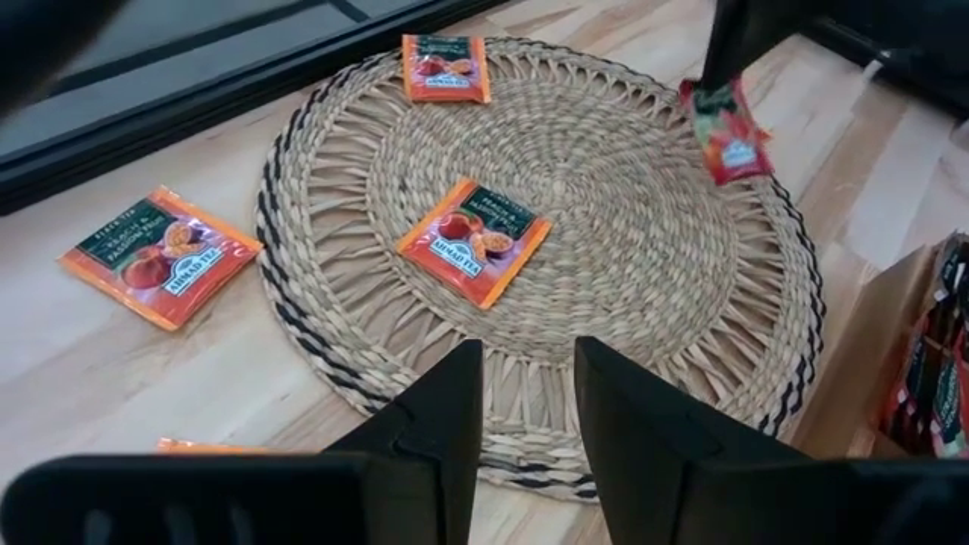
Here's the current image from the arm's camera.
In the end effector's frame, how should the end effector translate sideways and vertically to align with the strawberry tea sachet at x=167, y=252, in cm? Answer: left 18.0, then down 2.0
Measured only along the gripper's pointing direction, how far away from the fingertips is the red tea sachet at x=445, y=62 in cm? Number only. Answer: 32.2
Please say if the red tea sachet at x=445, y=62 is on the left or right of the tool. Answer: left
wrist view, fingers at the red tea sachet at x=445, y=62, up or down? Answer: up
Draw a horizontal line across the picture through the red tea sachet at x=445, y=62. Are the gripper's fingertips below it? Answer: yes
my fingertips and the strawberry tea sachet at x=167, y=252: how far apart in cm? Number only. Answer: 23.5
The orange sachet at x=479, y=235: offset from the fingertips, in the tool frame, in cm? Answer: left 1.6, then down 2.2, then forward 18.8
